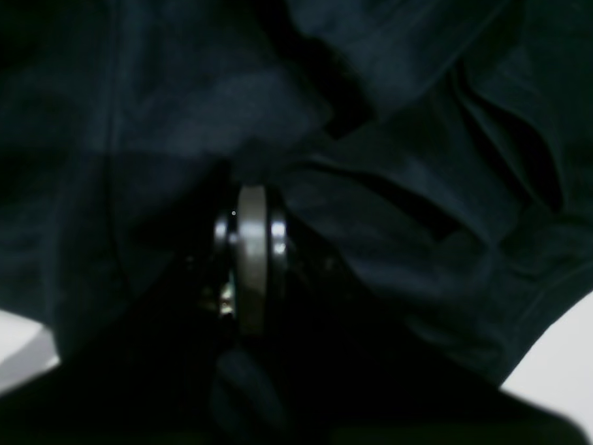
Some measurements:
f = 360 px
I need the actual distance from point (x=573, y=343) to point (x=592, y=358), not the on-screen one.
3.6 centimetres
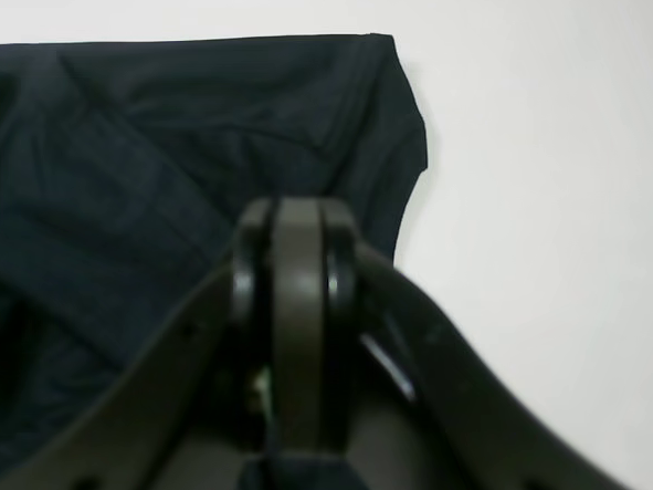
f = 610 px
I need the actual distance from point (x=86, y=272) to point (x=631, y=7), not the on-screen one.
38.6 centimetres
